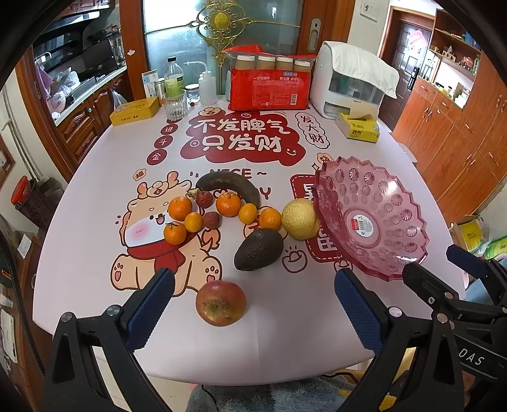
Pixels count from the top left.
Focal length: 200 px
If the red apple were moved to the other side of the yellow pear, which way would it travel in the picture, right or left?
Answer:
right
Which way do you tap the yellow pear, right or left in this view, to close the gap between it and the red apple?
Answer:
left
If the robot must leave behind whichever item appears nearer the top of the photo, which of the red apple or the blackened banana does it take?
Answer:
the red apple
